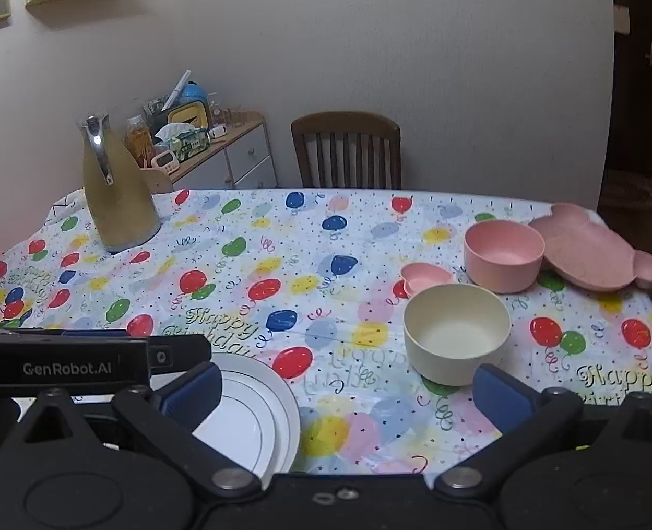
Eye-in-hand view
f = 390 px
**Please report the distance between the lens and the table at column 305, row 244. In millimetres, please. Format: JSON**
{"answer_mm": 633}

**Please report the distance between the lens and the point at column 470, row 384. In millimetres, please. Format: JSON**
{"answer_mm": 351}

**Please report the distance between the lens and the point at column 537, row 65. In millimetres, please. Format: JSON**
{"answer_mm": 1012}

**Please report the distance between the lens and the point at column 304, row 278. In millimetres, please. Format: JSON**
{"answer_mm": 553}

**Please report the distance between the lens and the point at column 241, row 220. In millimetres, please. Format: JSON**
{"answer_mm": 739}

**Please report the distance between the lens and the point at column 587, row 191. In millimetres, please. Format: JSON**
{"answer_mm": 1184}

